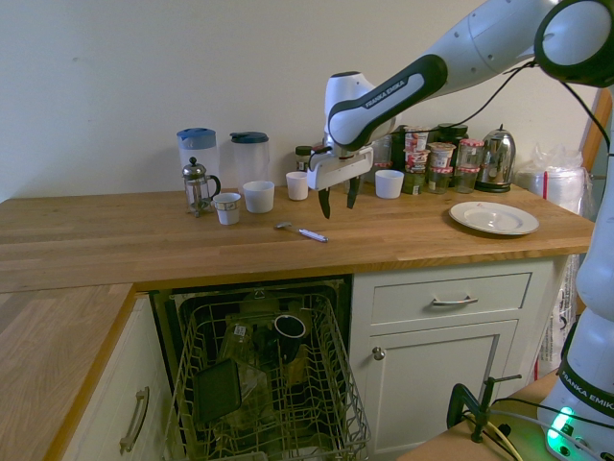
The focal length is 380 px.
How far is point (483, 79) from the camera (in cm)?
63.6
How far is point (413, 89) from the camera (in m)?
0.651
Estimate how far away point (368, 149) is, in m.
0.959
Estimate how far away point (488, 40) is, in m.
0.580
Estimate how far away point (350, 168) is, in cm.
95.9
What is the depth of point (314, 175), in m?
0.894
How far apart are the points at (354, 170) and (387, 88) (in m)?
0.313
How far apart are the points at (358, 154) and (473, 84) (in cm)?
33.9
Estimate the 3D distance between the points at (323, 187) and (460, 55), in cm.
41.4
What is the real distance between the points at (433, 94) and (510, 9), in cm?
15.5
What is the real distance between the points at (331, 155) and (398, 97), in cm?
26.9
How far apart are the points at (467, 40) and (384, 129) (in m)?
0.228
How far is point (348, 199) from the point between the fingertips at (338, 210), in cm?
4.5
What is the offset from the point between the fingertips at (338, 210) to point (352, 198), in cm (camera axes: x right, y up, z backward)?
3.8, 3.3, 0.1
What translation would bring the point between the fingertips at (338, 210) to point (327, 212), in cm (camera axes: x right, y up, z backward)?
-3.0, -0.7, 4.3
